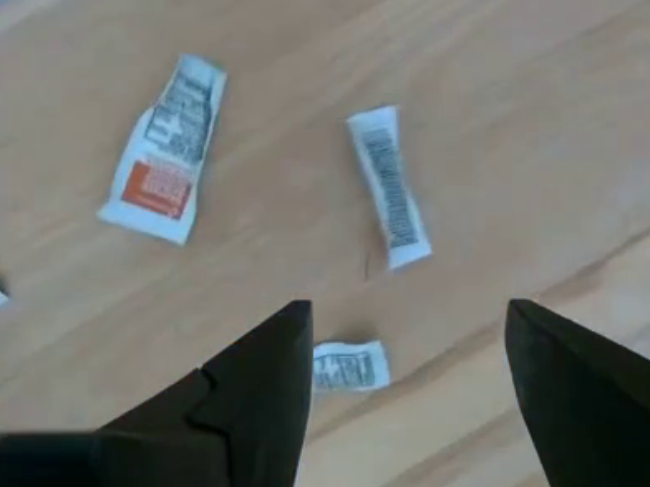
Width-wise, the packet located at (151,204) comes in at 2 cm.
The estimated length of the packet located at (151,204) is 6 cm.
